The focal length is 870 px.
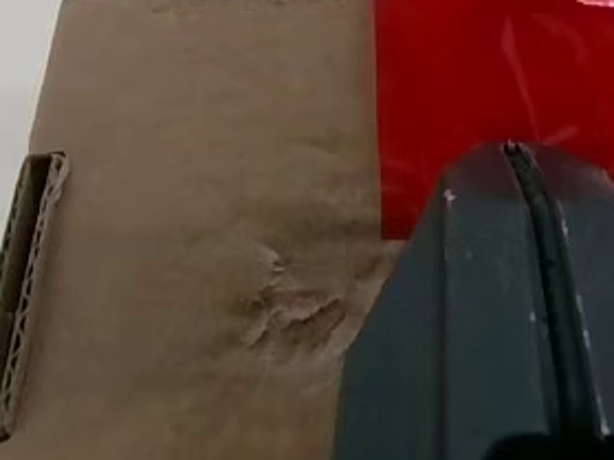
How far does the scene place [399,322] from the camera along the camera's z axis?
79 mm

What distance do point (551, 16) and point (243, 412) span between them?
6.5 centimetres

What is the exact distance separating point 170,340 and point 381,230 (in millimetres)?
25

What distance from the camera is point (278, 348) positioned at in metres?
0.092

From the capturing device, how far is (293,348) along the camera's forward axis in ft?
0.302

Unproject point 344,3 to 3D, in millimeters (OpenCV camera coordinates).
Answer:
(5, -31, 117)

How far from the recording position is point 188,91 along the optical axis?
0.112m

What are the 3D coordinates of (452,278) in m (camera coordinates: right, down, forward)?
(0.013, 0.004, 0.075)

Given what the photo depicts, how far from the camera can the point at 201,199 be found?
0.104m

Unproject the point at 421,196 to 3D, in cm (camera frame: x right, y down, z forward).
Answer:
(1.3, -0.4, 10.0)

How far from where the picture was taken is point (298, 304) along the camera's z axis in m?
0.094

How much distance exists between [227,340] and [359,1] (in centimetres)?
5.1

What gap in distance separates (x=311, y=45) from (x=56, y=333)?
0.047 metres

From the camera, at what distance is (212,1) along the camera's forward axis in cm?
12.0

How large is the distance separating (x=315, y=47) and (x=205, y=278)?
1.38 inches

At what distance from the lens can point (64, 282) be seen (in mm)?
100

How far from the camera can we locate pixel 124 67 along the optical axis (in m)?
0.115

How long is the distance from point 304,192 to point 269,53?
23 millimetres
